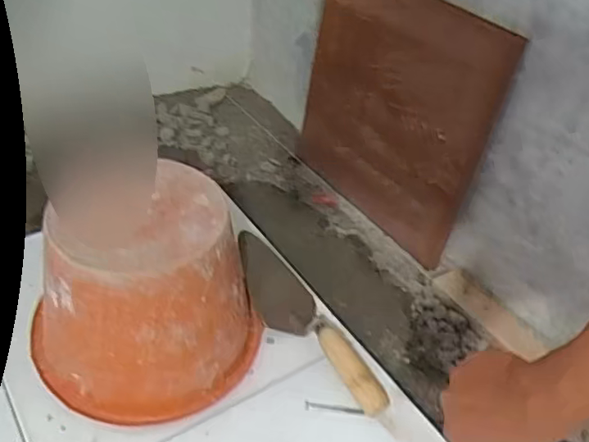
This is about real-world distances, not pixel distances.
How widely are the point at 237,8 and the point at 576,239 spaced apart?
0.917 meters

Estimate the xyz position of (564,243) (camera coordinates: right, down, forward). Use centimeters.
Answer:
(38.2, 3.1, 80.7)

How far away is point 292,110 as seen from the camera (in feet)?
4.528

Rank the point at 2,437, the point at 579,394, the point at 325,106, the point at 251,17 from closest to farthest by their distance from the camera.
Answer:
the point at 579,394
the point at 2,437
the point at 325,106
the point at 251,17

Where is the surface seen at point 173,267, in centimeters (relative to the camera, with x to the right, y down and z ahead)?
(-12.0, 4.6, 57.3)

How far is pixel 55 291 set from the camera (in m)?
0.576

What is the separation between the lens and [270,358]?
2.419ft

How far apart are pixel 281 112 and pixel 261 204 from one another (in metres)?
0.409

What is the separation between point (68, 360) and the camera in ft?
2.004

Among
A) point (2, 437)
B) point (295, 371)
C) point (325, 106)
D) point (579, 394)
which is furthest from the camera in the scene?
point (325, 106)

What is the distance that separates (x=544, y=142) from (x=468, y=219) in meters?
0.209

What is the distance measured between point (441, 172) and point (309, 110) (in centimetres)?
35.3

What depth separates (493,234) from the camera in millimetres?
924

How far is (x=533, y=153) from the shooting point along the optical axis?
2.655 ft

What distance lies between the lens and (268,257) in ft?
2.754

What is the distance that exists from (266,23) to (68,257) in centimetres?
96.5

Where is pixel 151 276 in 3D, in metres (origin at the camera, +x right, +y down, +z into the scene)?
(-0.139, 0.054, 0.563)

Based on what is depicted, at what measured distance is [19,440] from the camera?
2.024 feet

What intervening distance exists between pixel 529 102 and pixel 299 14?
1.900 feet

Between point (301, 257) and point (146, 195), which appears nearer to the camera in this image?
point (146, 195)

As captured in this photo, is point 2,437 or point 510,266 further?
point 510,266

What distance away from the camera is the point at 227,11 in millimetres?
1343

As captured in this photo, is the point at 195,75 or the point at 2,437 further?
the point at 195,75
